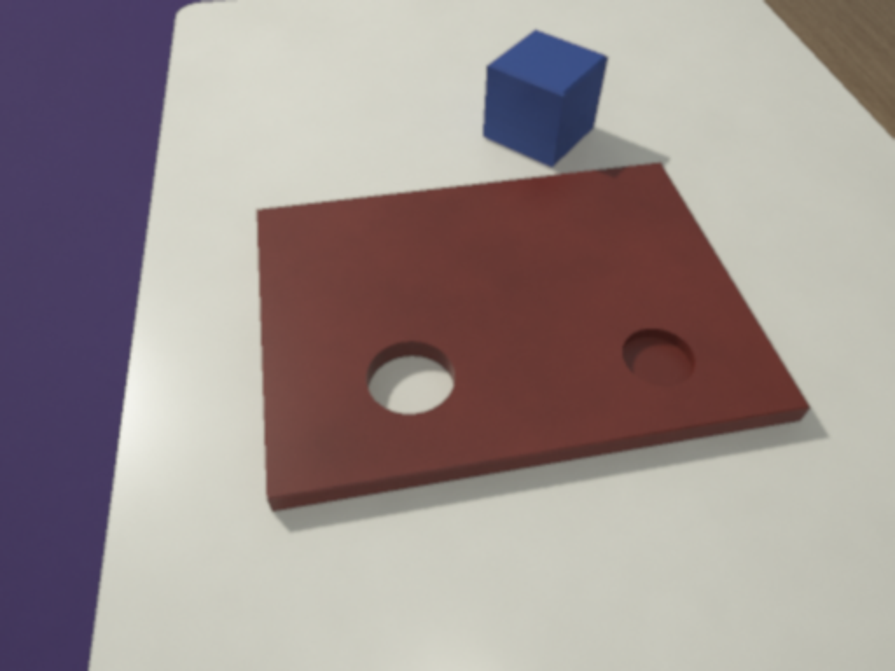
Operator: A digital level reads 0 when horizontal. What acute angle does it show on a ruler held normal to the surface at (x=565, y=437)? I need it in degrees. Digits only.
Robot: 88
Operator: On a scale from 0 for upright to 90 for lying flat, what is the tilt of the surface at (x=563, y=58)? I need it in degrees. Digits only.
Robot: 90
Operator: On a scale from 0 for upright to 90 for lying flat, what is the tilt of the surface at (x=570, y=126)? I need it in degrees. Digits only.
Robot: 0
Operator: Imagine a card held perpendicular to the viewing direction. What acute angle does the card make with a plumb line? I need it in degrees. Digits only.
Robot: 51
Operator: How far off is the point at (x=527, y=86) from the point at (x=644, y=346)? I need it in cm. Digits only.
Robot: 13
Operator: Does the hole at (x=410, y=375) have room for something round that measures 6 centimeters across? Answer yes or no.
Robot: no
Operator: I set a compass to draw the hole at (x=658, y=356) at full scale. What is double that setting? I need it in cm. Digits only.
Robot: 3
